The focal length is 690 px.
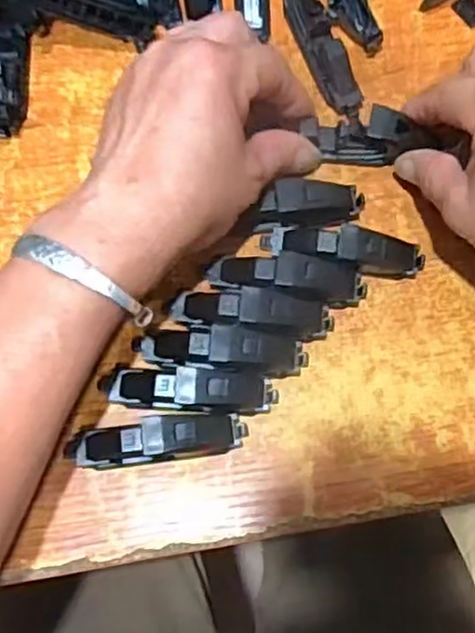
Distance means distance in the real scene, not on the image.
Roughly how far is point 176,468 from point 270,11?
0.841ft

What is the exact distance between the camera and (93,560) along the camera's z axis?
321 mm

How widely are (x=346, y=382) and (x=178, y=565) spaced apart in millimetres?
197

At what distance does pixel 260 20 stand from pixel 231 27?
0.060 m

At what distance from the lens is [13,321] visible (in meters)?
0.280

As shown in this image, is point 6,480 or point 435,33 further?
point 435,33

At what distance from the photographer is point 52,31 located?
40.2 cm

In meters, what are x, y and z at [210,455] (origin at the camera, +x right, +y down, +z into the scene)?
(-0.013, 0.066, 0.323)

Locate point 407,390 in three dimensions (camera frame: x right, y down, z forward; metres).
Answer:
(0.087, 0.038, 0.342)

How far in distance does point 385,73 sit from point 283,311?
6.23 inches

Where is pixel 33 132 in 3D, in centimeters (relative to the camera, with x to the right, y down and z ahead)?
(-10.2, -9.2, 38.3)

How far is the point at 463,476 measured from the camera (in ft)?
1.077

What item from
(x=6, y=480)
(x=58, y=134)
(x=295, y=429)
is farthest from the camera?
(x=58, y=134)

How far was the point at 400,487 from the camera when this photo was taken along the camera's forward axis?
0.328 metres

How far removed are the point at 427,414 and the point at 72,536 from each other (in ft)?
0.593

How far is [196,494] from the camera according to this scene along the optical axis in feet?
1.077

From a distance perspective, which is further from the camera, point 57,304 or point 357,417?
point 357,417

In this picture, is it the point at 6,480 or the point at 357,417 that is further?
the point at 357,417

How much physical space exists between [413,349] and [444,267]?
4.9 centimetres

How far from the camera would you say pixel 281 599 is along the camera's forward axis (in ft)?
1.582

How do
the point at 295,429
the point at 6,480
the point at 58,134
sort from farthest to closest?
the point at 58,134 > the point at 295,429 > the point at 6,480

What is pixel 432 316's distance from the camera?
1.158ft

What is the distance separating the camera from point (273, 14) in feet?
1.328
